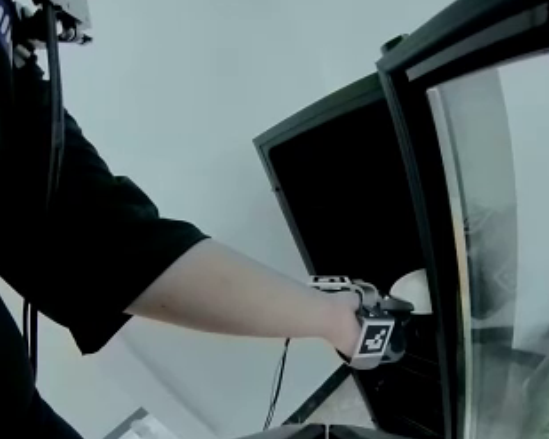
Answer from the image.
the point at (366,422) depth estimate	81.8 centimeters
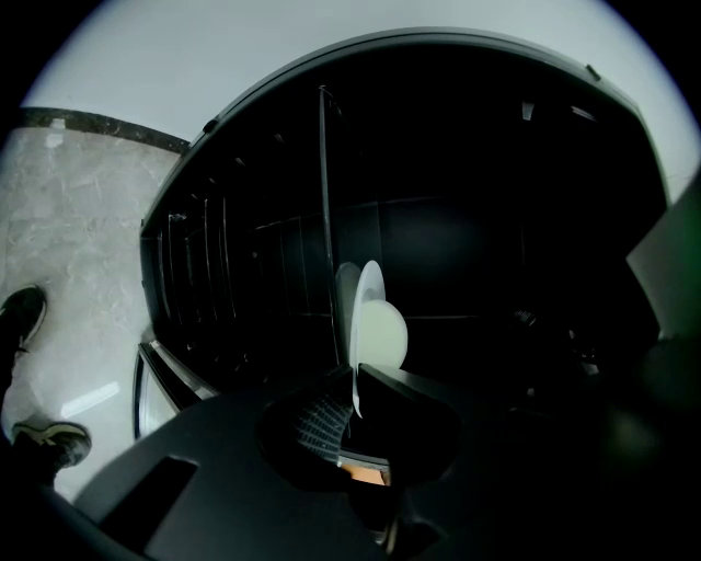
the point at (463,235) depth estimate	28.1 centimeters
